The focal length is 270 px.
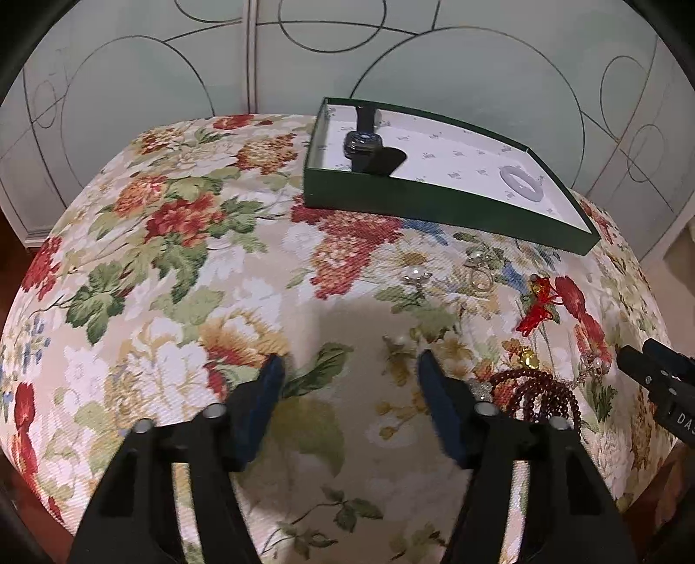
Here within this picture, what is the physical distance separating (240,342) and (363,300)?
0.243 ft

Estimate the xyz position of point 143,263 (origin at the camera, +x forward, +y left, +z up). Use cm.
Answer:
(14.9, 14.9, 1.9)

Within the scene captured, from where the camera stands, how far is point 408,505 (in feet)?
0.309

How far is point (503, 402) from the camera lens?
123 millimetres

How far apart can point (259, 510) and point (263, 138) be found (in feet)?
1.104

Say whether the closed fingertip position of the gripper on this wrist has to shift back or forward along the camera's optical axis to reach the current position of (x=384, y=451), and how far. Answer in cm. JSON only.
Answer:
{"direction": "back", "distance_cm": 2.1}

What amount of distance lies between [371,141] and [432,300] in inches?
6.94

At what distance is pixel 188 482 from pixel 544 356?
23.0cm

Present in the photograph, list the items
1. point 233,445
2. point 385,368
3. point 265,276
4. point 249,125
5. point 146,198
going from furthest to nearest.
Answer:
point 249,125, point 146,198, point 265,276, point 385,368, point 233,445

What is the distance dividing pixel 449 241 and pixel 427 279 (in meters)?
0.047

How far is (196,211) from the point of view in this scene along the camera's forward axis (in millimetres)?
182

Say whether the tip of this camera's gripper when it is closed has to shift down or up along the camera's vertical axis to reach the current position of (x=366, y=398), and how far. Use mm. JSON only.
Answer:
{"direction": "down", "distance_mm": 19}

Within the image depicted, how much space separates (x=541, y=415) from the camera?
12.2cm

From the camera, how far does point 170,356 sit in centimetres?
11.9

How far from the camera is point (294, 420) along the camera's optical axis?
0.373 ft

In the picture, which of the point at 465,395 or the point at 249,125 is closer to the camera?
the point at 465,395

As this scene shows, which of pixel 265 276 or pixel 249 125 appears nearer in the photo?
pixel 265 276

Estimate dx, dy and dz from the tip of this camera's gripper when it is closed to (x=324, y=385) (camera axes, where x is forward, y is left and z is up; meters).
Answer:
(-0.005, 0.013, -0.012)

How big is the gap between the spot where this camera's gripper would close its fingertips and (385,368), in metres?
0.019

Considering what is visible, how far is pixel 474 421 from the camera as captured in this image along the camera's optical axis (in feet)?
0.227

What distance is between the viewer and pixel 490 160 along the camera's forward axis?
1.026 ft

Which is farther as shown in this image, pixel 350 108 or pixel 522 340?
pixel 350 108

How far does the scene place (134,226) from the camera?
0.167 m

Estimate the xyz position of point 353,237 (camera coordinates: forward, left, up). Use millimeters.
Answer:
(184, -2, 37)

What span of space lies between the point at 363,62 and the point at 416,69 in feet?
0.257

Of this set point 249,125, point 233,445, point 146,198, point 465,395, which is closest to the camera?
point 233,445

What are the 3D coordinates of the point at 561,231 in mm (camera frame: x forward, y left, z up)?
(201, -212, 60)
